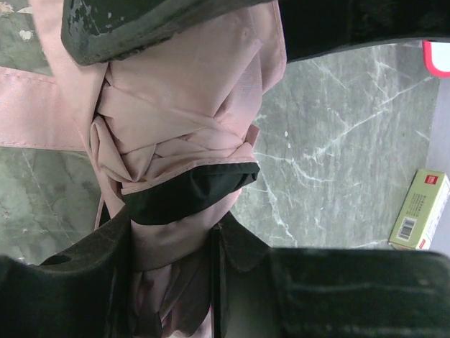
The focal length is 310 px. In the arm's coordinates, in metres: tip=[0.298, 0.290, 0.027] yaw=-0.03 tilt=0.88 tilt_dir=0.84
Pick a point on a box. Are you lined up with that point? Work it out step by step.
Box: at (430, 190)
Going straight down, the gripper lands at: (154, 190)
Gap right in the image ~ 0.408 m
Gap up in the image ~ -0.079 m
Image right, in the arm's axes = (cos(yaw), sin(yaw)) = (cos(-0.03), sin(-0.03)) = (1.000, -0.030)
Image up, in the arm's axes = (-sin(yaw), cos(yaw)) = (0.030, 1.000)
Move = gap right * image right + gap up * image up = 0.408 * (1.000, -0.030) + (-0.079) * (0.030, 1.000) = (0.406, -0.091) m
Goal = tip + move = (0.298, 0.290) + (0.406, -0.091) = (0.704, 0.199) m
Distance to move = sqrt(0.406**2 + (-0.091)**2) = 0.416 m
Lined up (within 0.02 m)? 0.416 >= 0.02, so no
